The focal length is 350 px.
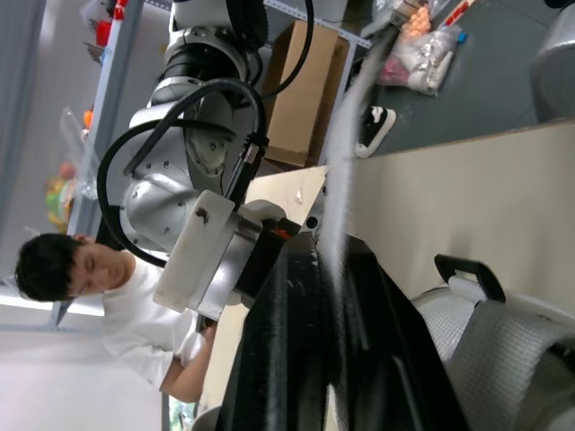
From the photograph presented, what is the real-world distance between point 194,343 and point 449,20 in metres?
1.395

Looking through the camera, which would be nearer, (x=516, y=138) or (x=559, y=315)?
(x=559, y=315)

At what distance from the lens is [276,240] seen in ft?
0.507

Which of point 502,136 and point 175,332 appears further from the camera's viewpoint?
point 175,332

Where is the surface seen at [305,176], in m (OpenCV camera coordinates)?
(0.018, -0.045, 0.405)

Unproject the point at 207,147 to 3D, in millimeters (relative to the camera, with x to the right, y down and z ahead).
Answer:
(-52, -43, 224)

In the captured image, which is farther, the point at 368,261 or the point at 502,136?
the point at 502,136

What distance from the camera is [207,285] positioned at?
5.57 inches

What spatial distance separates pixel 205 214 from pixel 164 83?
15.3 centimetres

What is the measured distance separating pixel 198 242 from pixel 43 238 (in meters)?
0.971

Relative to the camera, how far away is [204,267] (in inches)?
5.50

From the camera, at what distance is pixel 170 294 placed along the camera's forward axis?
0.138 m

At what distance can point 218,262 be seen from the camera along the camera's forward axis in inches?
5.56

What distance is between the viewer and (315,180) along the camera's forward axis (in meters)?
0.369

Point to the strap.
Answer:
(346, 153)

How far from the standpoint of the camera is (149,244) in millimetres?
210

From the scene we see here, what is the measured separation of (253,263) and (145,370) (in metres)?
0.956

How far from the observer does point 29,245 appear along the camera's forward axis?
2.908ft
